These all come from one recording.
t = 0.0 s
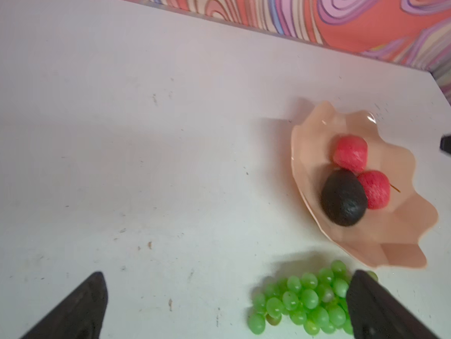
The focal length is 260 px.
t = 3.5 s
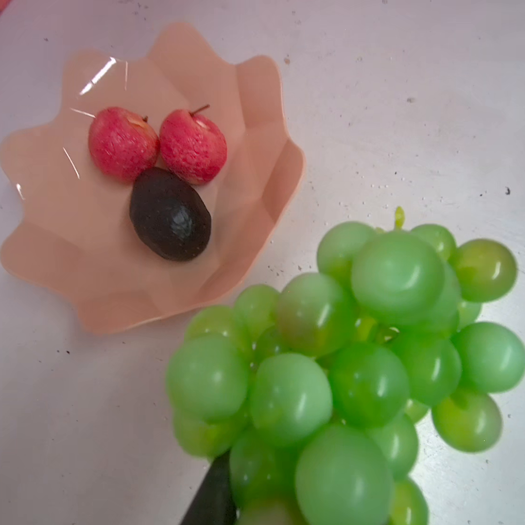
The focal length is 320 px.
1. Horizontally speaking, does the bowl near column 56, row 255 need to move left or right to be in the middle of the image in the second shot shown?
right
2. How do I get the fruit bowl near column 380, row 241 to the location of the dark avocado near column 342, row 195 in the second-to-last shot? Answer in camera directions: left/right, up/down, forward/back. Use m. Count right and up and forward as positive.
-0.068, 0.069, -0.024
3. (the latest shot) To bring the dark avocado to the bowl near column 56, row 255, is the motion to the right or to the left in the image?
left
